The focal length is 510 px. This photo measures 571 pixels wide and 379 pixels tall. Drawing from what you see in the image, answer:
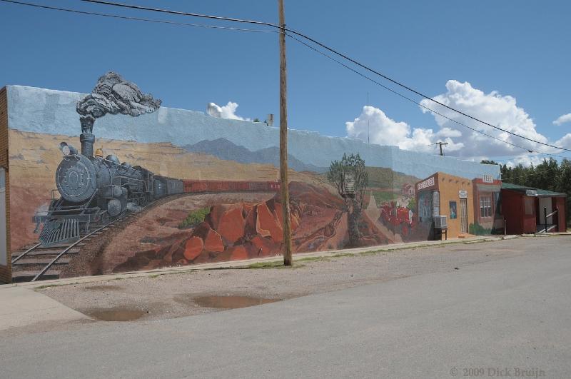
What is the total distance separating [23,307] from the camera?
1014cm

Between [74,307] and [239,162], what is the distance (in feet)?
32.9

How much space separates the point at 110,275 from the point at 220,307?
19.0 feet

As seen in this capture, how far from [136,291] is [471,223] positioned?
26.0 m

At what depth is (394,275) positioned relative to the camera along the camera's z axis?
14.5 m

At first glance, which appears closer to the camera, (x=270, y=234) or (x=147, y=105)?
(x=147, y=105)

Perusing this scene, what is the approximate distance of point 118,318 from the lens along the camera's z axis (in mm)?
9086

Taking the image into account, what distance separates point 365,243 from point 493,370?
19314 mm

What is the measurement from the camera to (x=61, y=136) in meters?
14.2

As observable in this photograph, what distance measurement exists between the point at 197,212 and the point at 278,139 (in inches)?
207

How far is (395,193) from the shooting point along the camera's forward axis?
26828mm

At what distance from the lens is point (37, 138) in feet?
45.2

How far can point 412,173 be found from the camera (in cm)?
2833

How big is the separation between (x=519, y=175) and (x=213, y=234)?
51.5 metres

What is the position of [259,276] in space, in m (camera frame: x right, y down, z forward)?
(-0.74, 2.48, 14.63)

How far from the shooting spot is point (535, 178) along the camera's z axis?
50781 millimetres

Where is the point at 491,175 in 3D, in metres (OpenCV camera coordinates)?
(14.23, -0.99, 35.53)

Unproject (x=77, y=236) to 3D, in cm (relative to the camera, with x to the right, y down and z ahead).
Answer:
(-575, 130, 1420)

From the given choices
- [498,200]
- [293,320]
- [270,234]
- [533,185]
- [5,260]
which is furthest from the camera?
[533,185]

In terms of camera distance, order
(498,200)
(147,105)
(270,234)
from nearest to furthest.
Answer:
(147,105)
(270,234)
(498,200)

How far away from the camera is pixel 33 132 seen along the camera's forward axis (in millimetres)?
13703

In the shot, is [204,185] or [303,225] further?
[303,225]

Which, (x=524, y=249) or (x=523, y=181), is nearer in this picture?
(x=524, y=249)
